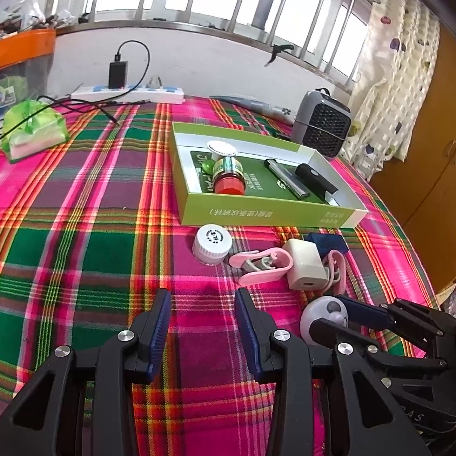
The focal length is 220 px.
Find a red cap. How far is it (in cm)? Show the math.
Pixel: (228, 186)
Edge pixels: (215, 184), (244, 186)
Size in the image = sqrt((244 - 215)^2 + (186 - 184)^2) = 29 px
Actual size ≈ 2.5 cm
Distance = focal length * actual size / size in the image = 220 * 2.5 / 29 = 19.0 cm
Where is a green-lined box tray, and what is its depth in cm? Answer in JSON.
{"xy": [267, 203], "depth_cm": 17.4}
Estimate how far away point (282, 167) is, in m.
0.270
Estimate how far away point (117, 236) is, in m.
0.160
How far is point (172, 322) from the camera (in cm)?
12.8
